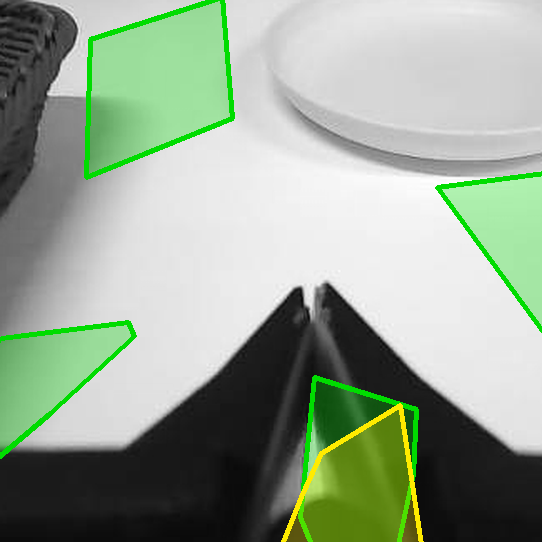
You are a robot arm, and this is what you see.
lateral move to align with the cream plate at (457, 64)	82mm to the right
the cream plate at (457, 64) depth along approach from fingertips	301mm
